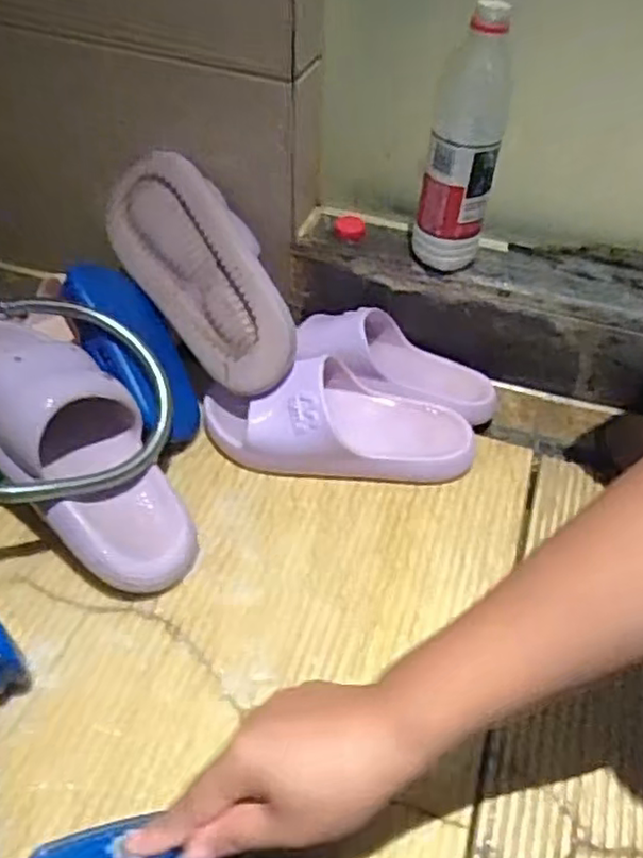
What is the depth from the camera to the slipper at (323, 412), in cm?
65.5
